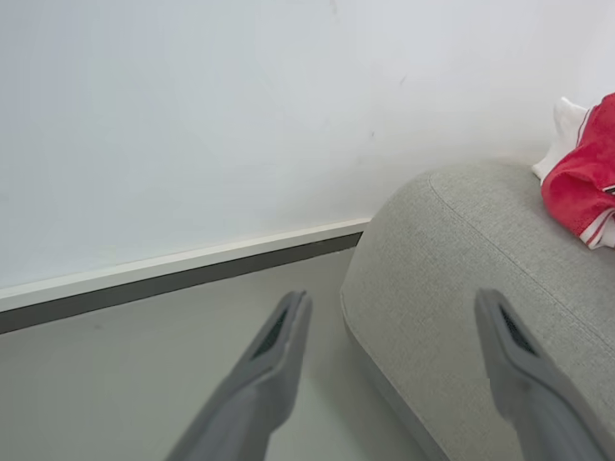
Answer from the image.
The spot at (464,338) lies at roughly 0.367 m from the camera.
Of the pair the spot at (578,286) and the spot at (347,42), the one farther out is the spot at (347,42).
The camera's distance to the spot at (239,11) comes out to 0.469 m.
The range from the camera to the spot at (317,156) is 0.650 m.
